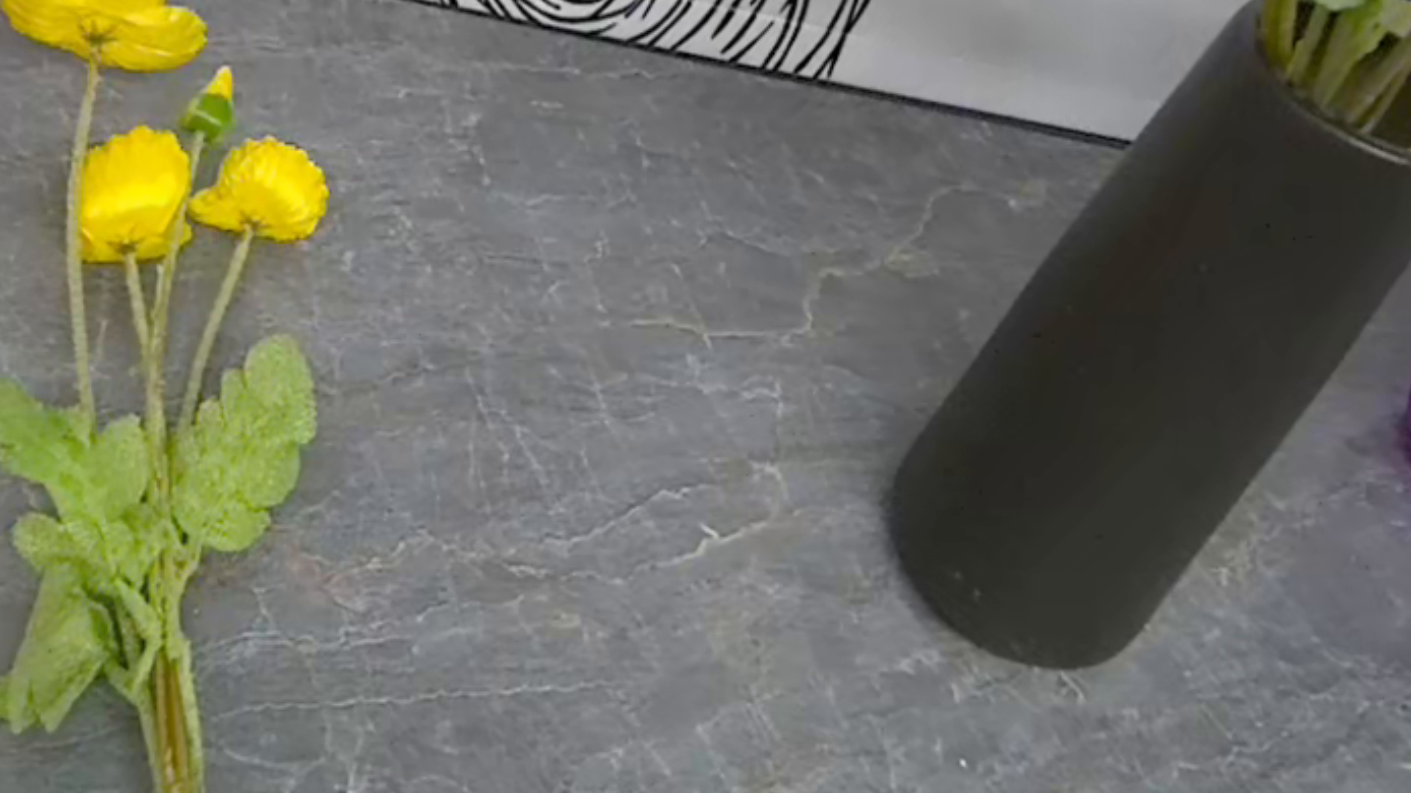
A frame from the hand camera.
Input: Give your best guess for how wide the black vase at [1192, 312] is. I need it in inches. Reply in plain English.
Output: From the image, the width of the black vase at [1192, 312] is estimated at 3.3 in.
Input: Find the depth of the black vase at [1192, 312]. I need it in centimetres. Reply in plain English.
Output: Seen from the camera, the black vase at [1192, 312] lies at a depth of 38.1 cm.
